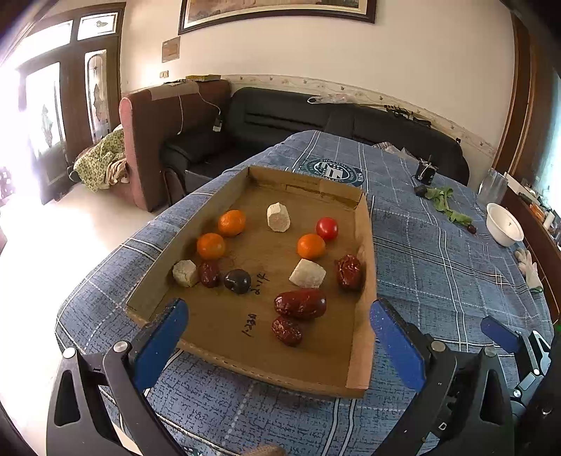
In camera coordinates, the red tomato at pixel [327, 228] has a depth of 26.9 cm.
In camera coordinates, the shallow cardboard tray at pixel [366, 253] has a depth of 23.8 cm.
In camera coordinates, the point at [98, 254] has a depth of 108.5 cm.
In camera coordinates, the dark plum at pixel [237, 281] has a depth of 20.1 cm.
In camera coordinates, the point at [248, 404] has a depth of 12.1 cm.
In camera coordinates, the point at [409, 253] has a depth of 28.6 cm.
